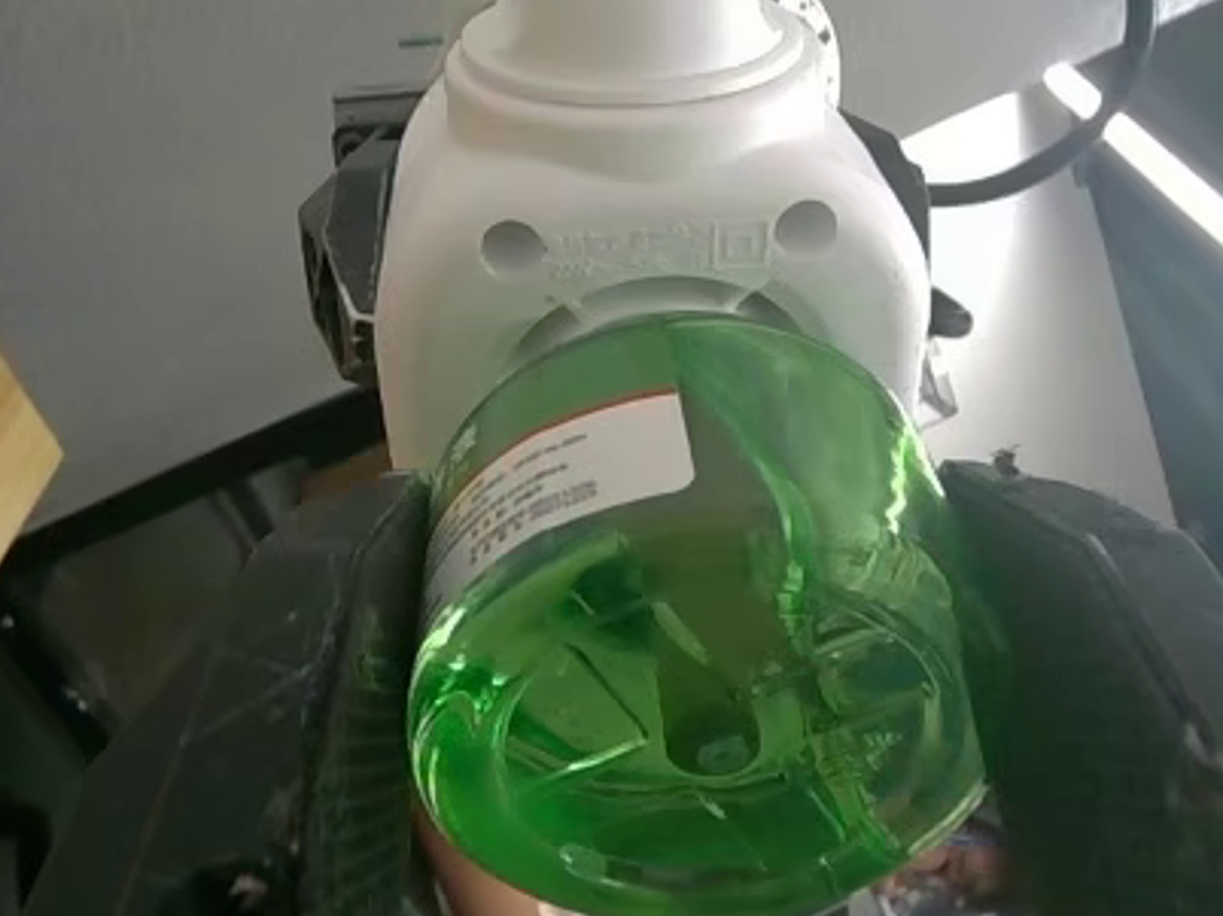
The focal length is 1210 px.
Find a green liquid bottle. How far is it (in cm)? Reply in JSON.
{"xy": [692, 713], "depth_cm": 8.5}
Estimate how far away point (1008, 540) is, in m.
0.086
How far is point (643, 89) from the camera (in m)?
0.104
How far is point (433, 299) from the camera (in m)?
0.113
